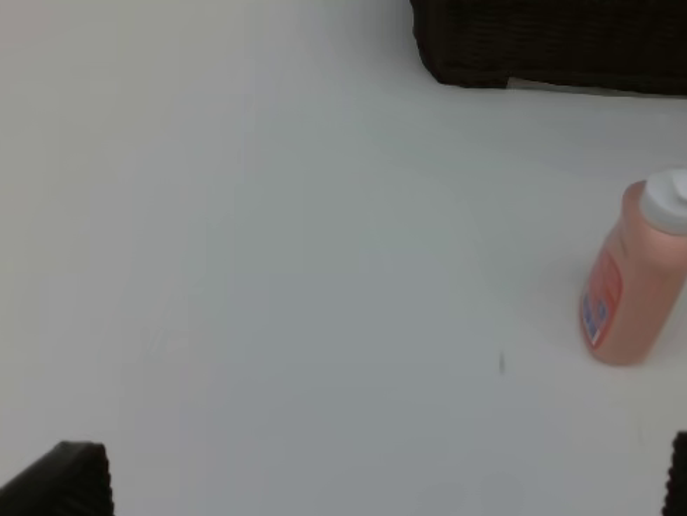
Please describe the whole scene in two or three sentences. A pink bottle with a white cap stands on a plain, pale surface towards the right of the view. Part of a dark object with a textured side is visible at the top right. Dark gripper tips appear at the lower left and lower right edges.
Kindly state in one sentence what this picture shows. The picture shows a pale surface with a white-capped pink bottle on the right, part of a dark object at the top, and dark gripper tips at the lower edges.
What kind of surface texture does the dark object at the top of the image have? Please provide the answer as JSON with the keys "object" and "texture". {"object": "dark object at the top", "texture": "woven-looking"}
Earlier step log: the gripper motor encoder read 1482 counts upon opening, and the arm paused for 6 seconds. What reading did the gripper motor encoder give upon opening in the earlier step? The gripper motor encoder read 1482 counts.
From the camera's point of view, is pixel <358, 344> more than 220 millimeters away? yes
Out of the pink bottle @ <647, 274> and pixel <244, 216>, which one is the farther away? pixel <244, 216>
